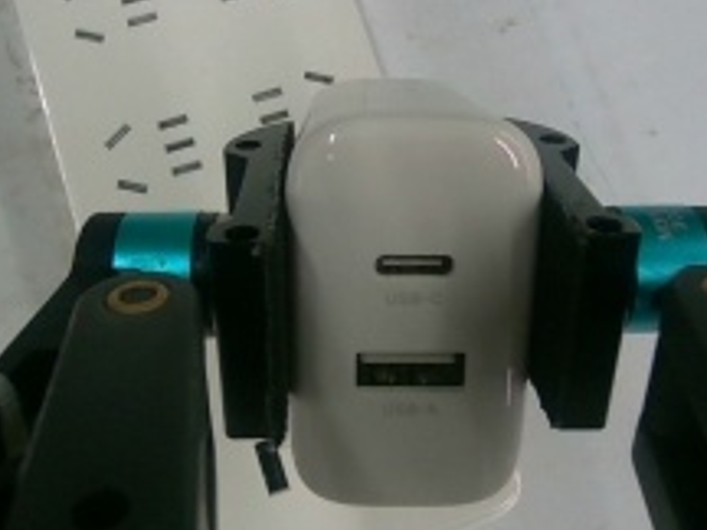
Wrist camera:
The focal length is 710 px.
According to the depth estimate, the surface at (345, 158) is 0.09 meters from the camera.
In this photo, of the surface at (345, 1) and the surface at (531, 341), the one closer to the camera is the surface at (531, 341).
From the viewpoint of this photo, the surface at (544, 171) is 0.10 meters away.
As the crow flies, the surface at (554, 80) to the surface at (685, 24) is 0.05 meters.
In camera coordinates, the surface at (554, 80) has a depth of 0.22 meters.
